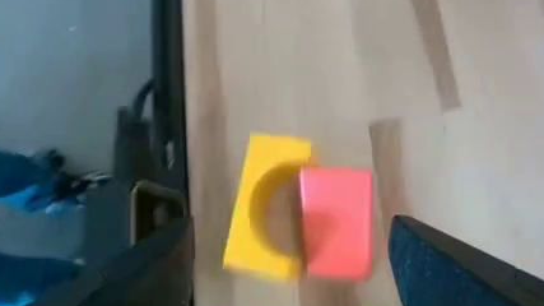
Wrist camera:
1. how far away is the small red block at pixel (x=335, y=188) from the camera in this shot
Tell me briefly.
The small red block at pixel (x=335, y=188) is at a depth of 17.1 centimeters.
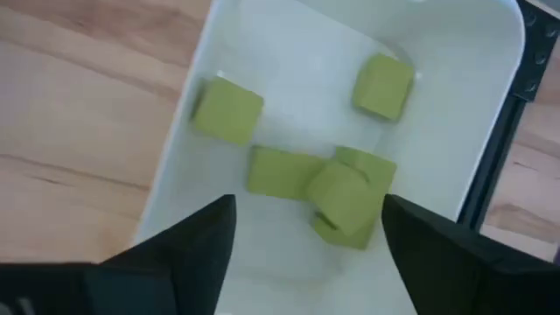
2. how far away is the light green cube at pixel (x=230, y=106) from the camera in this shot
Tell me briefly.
The light green cube at pixel (x=230, y=106) is at a depth of 16.2 centimeters.
